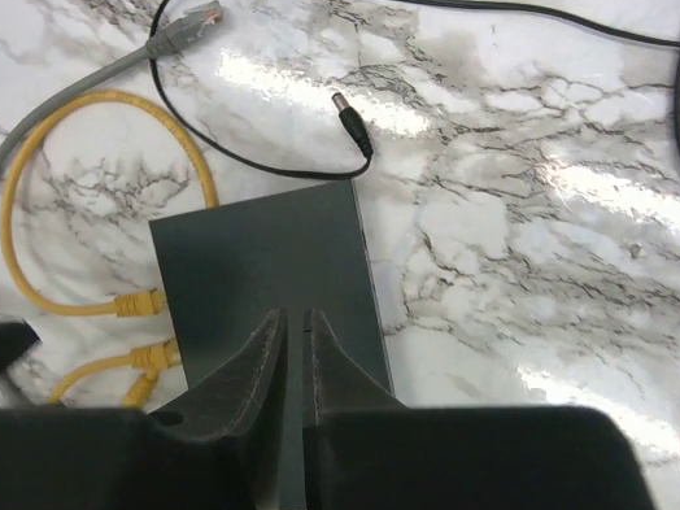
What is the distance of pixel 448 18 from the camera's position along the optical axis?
23.4cm

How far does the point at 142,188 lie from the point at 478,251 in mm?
182

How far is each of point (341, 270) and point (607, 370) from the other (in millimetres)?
134

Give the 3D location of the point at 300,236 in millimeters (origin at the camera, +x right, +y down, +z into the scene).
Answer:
(-18, -8, 234)

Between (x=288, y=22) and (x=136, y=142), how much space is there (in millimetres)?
104

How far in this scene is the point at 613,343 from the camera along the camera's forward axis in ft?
0.79

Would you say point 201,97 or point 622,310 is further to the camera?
point 201,97

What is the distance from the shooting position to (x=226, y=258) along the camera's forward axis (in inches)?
9.51

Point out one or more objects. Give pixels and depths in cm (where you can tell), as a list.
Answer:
- black barrel plug [352,127]: 24.3 cm
- loose grey cable plug [192,20]

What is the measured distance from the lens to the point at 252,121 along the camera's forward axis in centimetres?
25.9

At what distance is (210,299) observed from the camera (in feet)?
0.80

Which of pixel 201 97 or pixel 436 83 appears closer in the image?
pixel 436 83

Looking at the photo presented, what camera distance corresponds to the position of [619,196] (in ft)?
0.76

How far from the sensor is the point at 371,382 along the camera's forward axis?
9.1cm

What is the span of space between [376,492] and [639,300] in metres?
0.24

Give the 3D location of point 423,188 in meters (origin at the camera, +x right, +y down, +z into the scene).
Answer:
(0.040, -0.032, 0.247)

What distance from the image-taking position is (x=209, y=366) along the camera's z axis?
250mm

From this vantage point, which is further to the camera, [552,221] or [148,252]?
[148,252]
